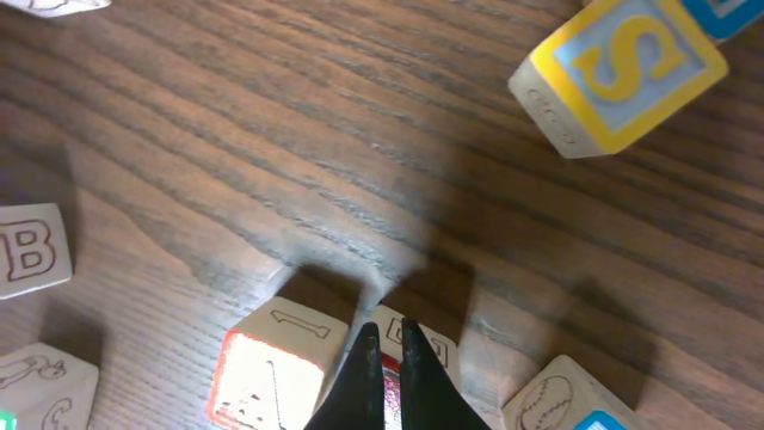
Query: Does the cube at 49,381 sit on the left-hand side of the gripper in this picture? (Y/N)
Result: Y
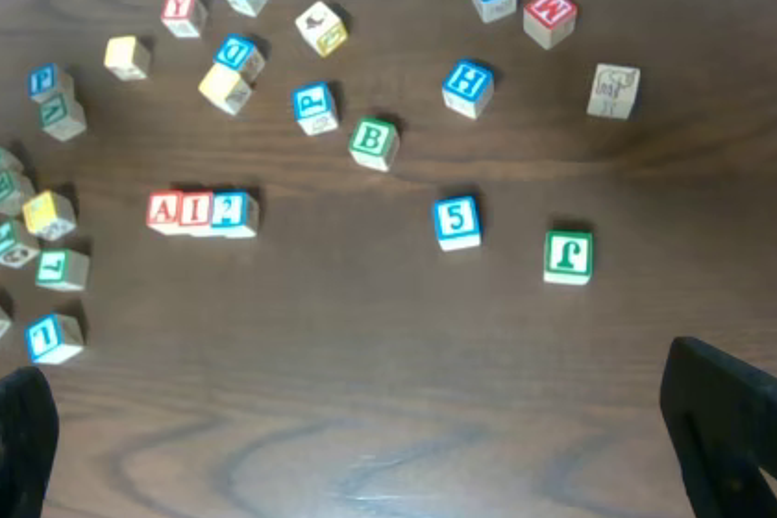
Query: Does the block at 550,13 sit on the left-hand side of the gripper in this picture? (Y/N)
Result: N
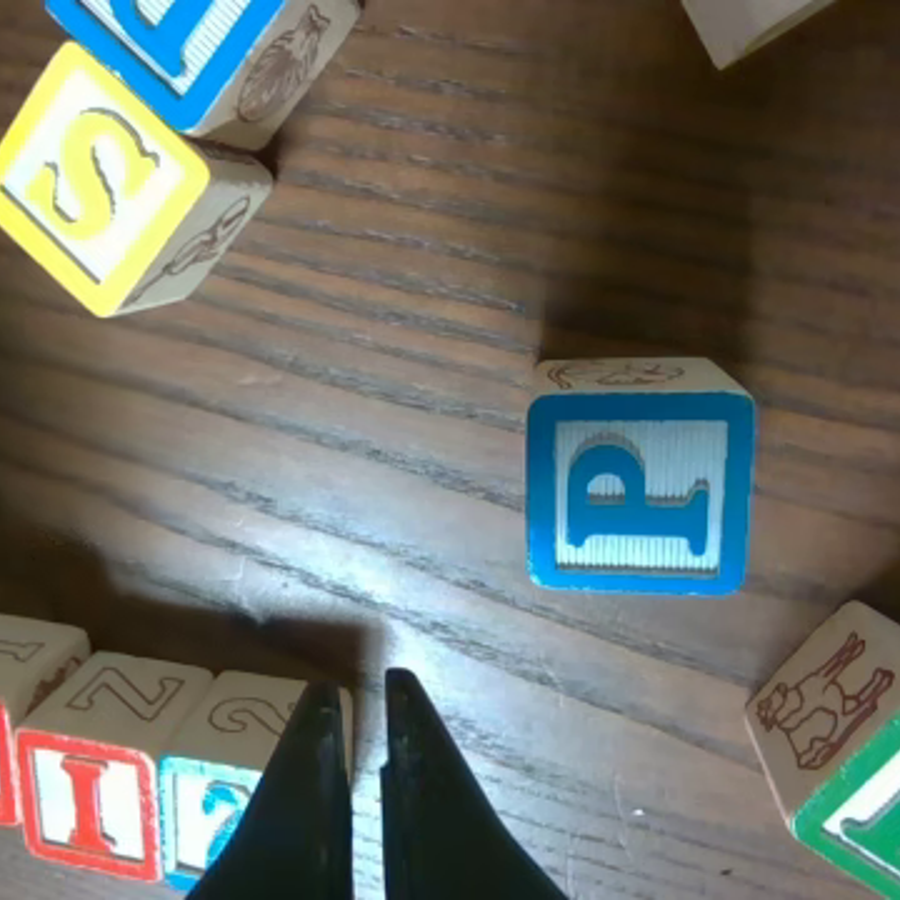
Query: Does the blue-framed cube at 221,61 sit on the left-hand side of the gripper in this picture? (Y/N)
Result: Y
